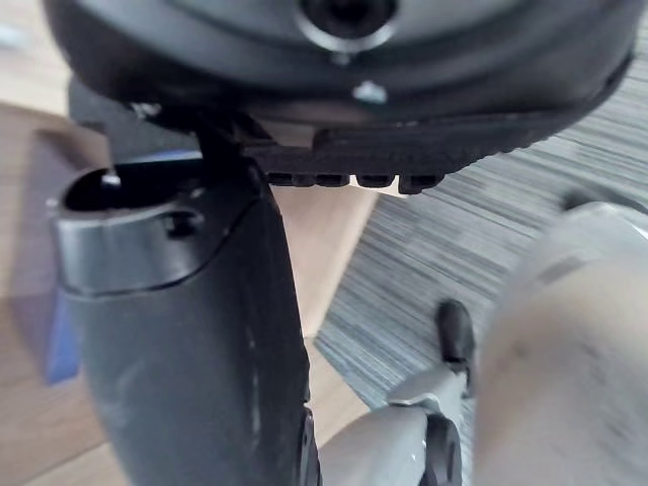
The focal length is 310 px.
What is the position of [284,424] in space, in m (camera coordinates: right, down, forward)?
(-0.011, 0.041, 0.070)

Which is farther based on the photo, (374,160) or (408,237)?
(408,237)

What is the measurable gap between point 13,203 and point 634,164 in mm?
999

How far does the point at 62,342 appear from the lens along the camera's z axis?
45.5cm

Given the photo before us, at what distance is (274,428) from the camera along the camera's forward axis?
0.067m

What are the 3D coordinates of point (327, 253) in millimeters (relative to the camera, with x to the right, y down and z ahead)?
(-6, 12, 727)

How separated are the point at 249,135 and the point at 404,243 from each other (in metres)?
0.642

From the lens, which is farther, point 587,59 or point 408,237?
point 408,237

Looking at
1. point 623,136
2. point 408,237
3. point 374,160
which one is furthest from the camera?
point 408,237

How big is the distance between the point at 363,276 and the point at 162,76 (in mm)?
702

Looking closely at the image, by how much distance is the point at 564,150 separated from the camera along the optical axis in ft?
1.695

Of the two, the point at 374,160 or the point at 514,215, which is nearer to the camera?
the point at 374,160

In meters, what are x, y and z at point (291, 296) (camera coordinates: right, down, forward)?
(-0.010, 0.012, 0.074)

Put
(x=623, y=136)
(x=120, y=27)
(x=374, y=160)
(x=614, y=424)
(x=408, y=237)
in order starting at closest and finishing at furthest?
(x=120, y=27)
(x=374, y=160)
(x=614, y=424)
(x=623, y=136)
(x=408, y=237)

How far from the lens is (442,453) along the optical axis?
320 millimetres

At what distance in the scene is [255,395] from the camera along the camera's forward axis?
59mm

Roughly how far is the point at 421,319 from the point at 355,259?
7.96 inches

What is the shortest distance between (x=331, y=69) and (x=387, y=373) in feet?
2.455

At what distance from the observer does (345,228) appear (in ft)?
2.307

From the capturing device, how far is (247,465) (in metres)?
0.062

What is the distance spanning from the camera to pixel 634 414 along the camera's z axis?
0.148 m

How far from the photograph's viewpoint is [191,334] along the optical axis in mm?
47

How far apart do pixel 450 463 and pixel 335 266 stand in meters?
0.471
